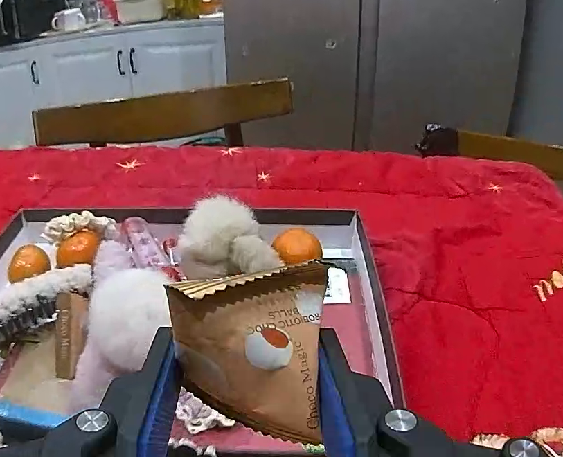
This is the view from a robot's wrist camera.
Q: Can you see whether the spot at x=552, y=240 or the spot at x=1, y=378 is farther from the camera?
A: spot at x=552, y=240
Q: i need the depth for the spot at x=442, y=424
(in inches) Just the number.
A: 9.1
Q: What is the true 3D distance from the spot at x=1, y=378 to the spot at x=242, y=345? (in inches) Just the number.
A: 9.5
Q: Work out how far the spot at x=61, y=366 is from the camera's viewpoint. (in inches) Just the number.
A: 9.6
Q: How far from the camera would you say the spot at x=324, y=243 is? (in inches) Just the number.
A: 14.2
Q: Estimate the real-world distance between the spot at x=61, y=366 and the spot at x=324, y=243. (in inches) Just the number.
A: 9.0
